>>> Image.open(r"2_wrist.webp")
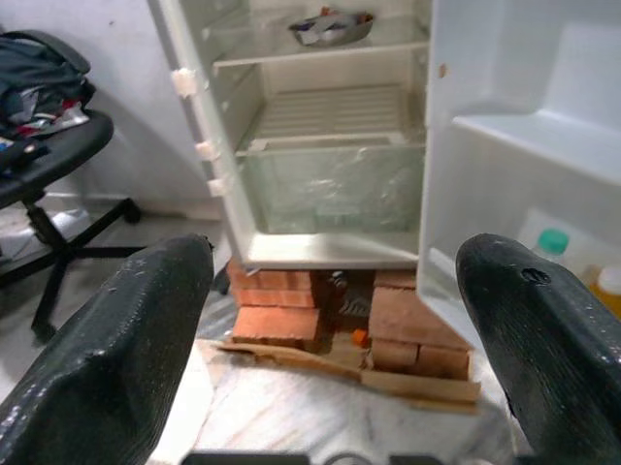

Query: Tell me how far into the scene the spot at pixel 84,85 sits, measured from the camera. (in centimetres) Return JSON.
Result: {"result_cm": 107.4}
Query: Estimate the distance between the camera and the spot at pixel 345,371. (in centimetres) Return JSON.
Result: {"result_cm": 88.6}
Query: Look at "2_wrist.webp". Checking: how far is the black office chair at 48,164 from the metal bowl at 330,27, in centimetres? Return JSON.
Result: {"result_cm": 73.8}
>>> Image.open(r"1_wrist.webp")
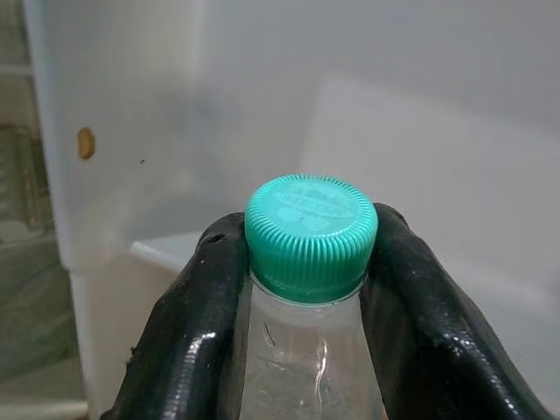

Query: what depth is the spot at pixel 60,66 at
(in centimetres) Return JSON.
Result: {"result_cm": 13.6}
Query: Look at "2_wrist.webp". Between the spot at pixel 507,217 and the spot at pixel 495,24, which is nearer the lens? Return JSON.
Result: {"result": "spot at pixel 495,24"}
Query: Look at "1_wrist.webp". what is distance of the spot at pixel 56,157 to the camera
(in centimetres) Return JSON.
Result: {"result_cm": 14.9}
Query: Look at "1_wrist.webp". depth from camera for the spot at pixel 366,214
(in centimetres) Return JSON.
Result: {"result_cm": 8.1}
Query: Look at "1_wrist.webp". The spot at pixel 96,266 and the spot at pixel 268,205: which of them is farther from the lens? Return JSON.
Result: {"result": "spot at pixel 96,266"}
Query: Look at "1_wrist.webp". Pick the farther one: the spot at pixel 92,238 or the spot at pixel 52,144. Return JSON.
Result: {"result": "spot at pixel 92,238"}
